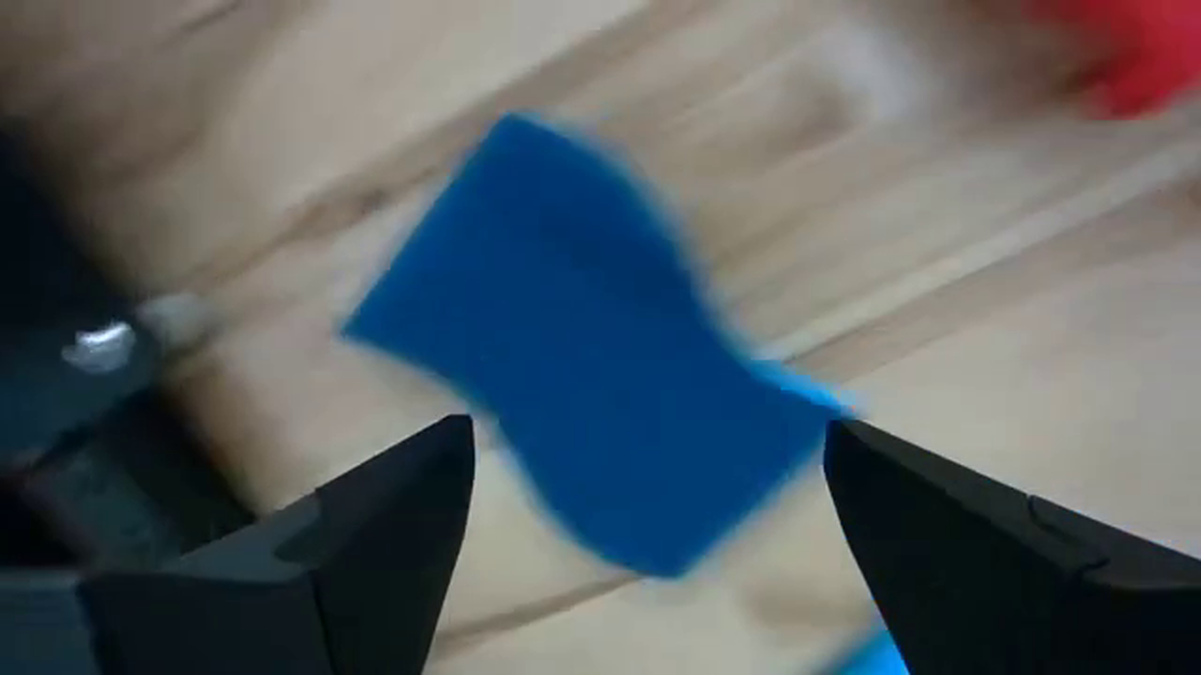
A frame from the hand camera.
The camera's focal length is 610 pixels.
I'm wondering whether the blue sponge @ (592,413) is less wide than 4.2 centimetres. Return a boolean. false
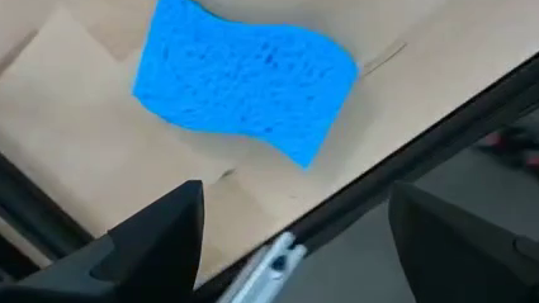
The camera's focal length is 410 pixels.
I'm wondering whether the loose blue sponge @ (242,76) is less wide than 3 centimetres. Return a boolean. false
